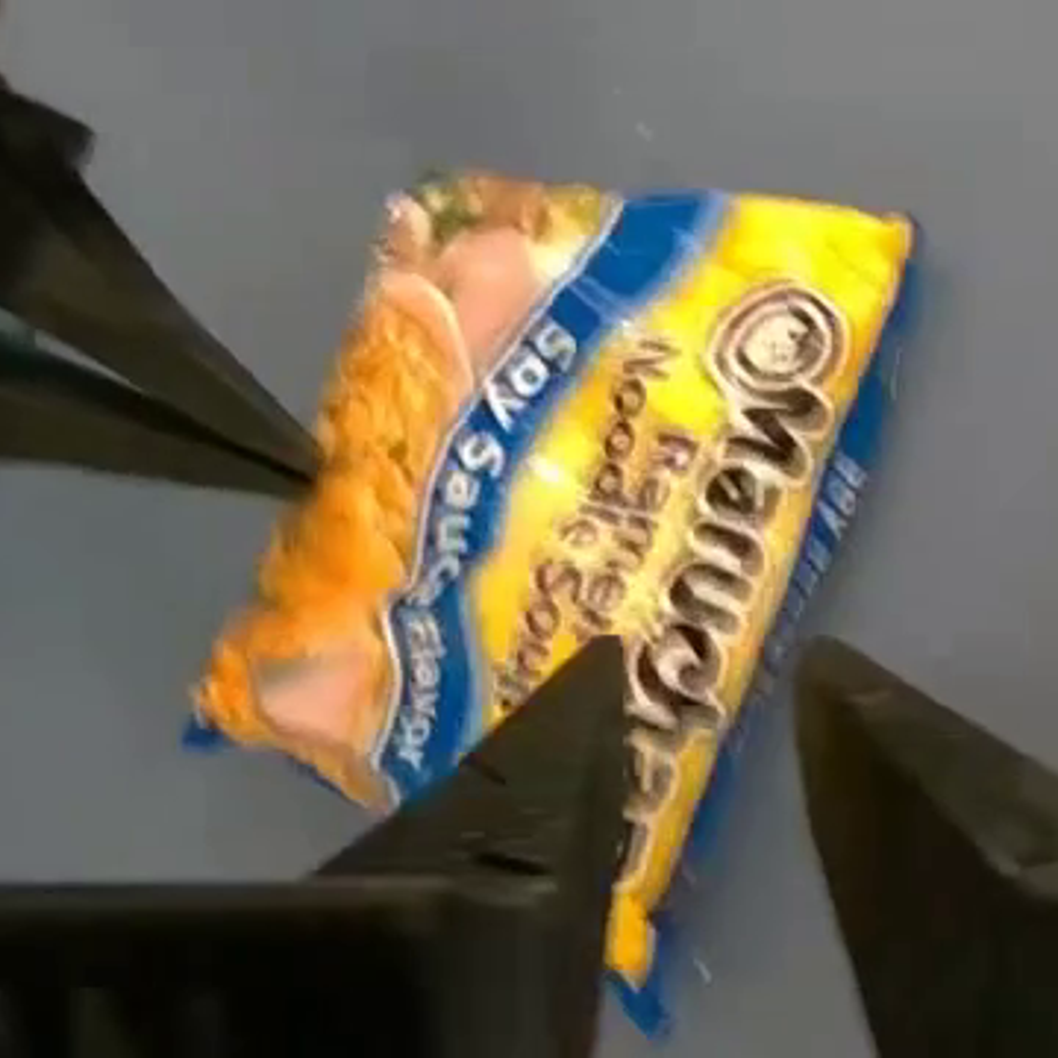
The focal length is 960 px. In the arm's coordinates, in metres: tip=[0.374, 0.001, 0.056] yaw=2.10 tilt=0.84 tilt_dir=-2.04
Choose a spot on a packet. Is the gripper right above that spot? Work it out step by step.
Packet: at (609, 395)
Where the gripper would land: (880, 730)
Offset right in the image ≈ -0.030 m
Offset up in the image ≈ 0.051 m
Image right, in the arm's axes = (cos(yaw), sin(yaw)) = (cos(2.10), sin(2.10)) = (-0.505, 0.863)
Image up, in the arm's axes = (-sin(yaw), cos(yaw)) = (-0.863, -0.505)
Move = offset right × image right + offset up × image up = -0.030 × (-0.505, 0.863) + 0.051 × (-0.863, -0.505) = (-0.029, -0.052) m
Target = tip + move = (0.374, 0.001) + (-0.029, -0.052) = (0.345, -0.051) m
Distance to move = √((-0.029)² + (-0.052)²) = 0.060 m
Lined up (within 0.02 m)? 0.060 ≥ 0.02, so no
